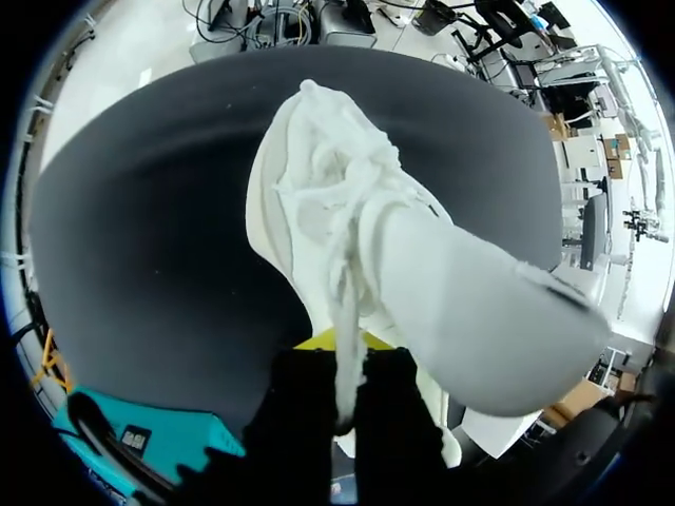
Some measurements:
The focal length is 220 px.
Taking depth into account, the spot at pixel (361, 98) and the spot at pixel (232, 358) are 30.6 centimetres apart.
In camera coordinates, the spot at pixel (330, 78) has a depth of 18.4 centimetres.
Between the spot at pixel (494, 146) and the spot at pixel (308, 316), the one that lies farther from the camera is the spot at pixel (494, 146).
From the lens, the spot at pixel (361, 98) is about 19.6 centimetres away.
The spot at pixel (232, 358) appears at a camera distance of 19.2 centimetres.
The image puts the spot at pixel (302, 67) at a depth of 17.5 centimetres.
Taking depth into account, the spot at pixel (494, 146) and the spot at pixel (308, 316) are 35.1 centimetres apart.
